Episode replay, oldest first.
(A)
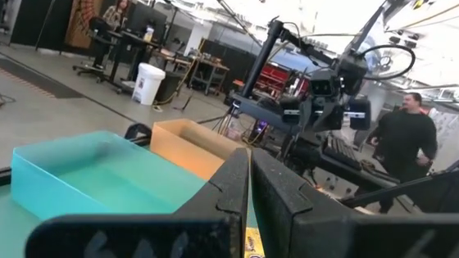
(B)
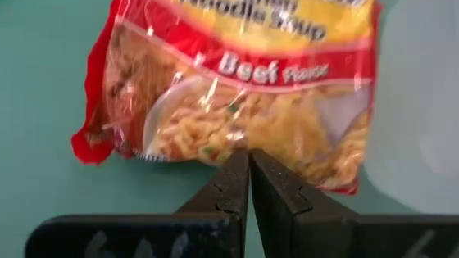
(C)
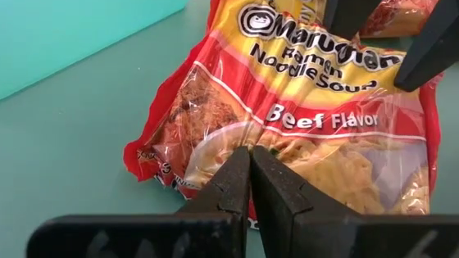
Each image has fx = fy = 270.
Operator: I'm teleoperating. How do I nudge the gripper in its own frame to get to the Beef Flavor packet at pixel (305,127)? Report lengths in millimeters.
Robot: 24 to the right; 11 up; 8 forward
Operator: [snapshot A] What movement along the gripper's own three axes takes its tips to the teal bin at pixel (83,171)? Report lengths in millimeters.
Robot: 254 to the left; 193 down; 294 forward
